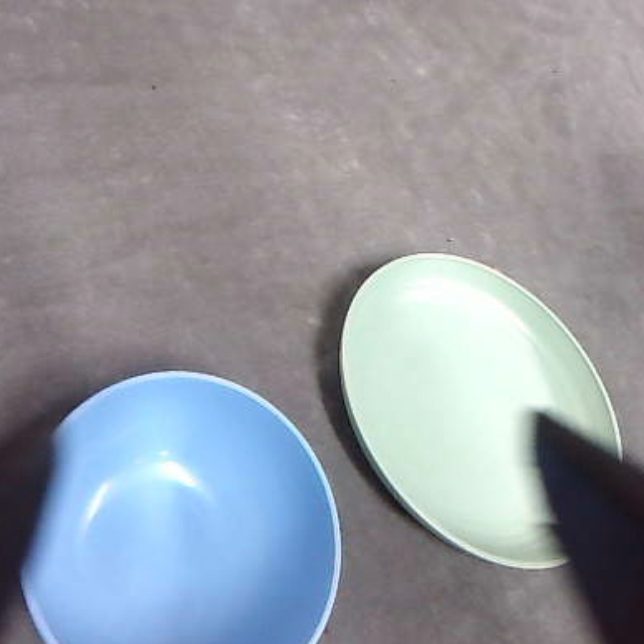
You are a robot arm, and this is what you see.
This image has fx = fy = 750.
from the fingertips, is the green plate at pixel column 452, row 351 under 40 in away Answer: yes
Can you tell me the distance from the gripper's fingers to the blue bowl at pixel column 187, row 533 (inches)? Answer: roughly 10.3 in
